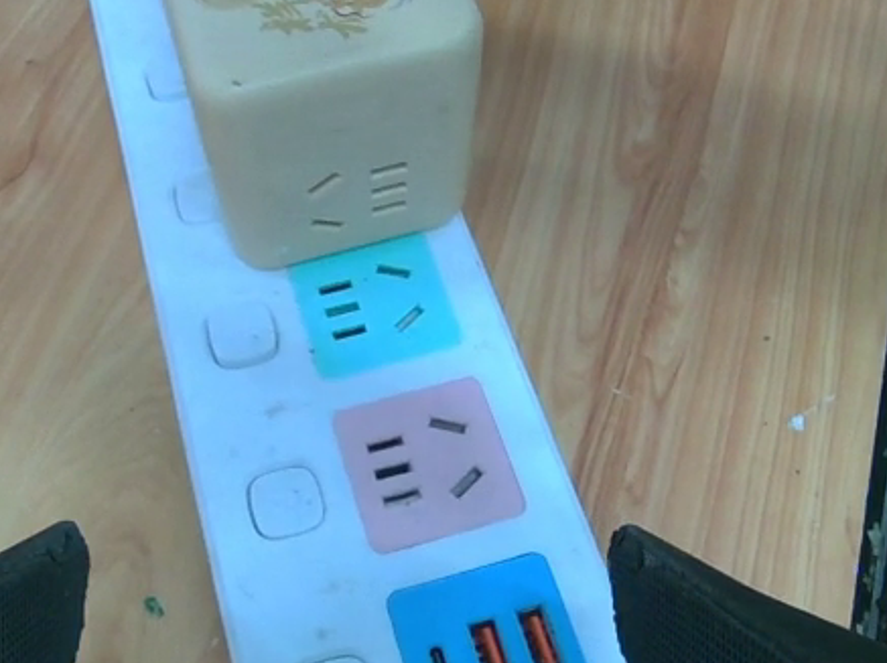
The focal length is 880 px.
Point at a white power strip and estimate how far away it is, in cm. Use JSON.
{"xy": [413, 595], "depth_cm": 17.5}
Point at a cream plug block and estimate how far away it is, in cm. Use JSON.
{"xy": [323, 21], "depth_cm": 16.0}
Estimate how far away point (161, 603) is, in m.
0.209
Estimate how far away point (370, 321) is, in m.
0.201
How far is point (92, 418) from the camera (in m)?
0.229
